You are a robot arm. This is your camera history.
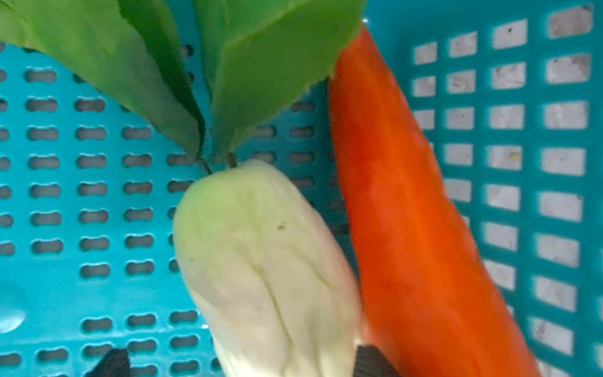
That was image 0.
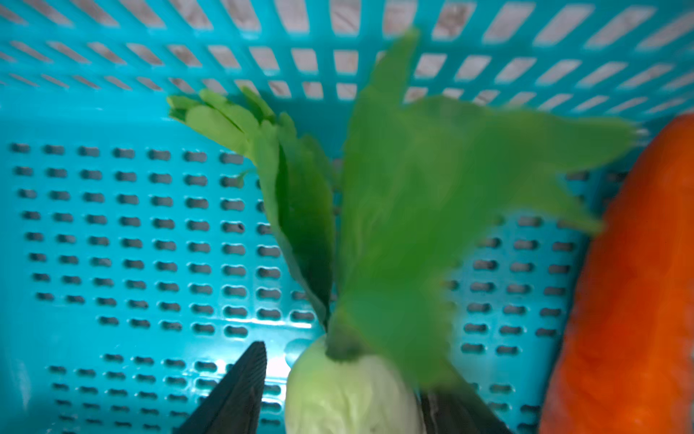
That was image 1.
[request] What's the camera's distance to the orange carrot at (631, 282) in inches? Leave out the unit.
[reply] 3.2
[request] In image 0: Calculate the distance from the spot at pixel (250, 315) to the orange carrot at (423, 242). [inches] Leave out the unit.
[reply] 2.0
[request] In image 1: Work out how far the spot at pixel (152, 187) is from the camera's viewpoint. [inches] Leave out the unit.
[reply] 4.1
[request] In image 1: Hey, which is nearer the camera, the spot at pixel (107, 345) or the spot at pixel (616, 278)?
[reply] spot at pixel (616, 278)
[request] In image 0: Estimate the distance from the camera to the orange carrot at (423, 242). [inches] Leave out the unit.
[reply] 4.2
